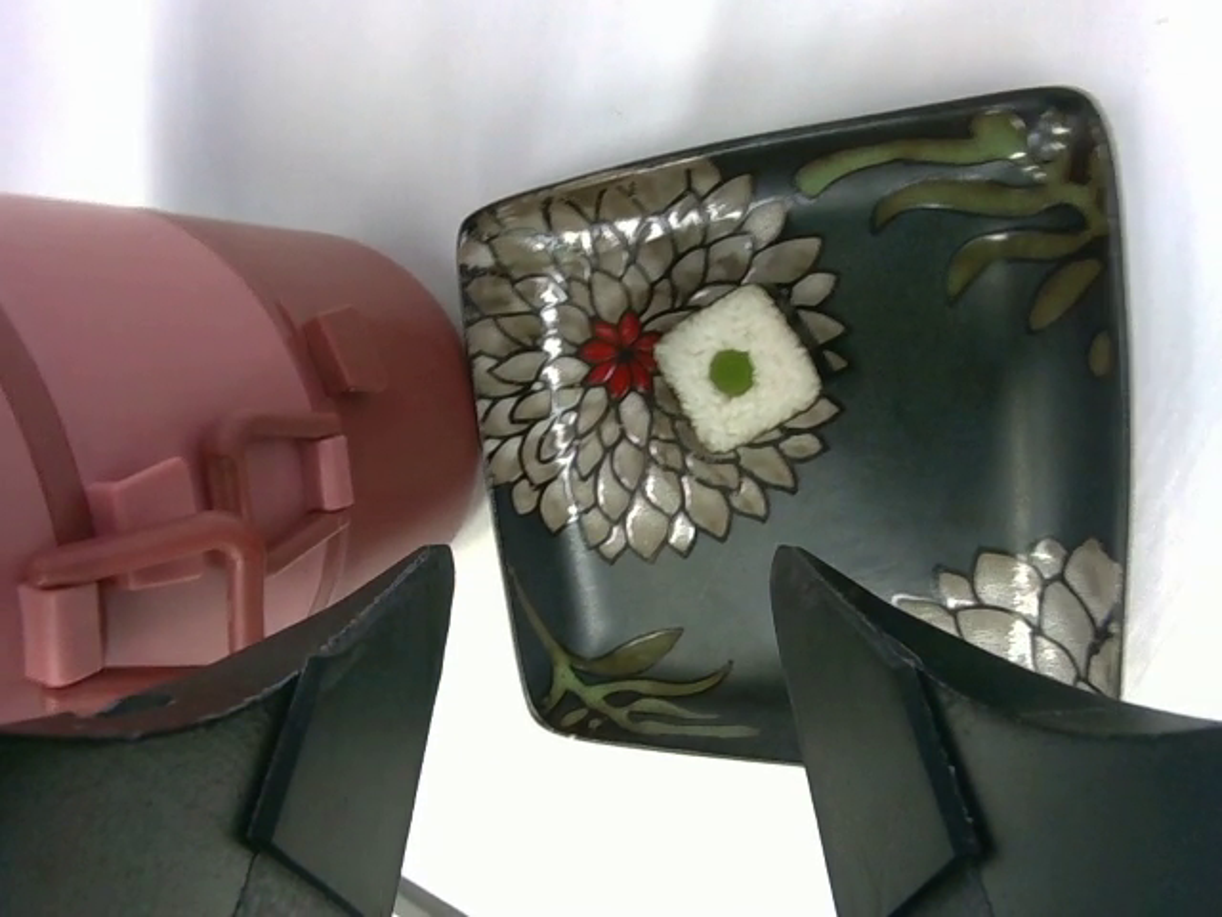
For grasp planning: is the width of the small white square more than 90 millimeters? Answer: No
Horizontal direction for moving the black square flower-patterned plate @ (930, 247) to the small white square? (left/right) Answer: left
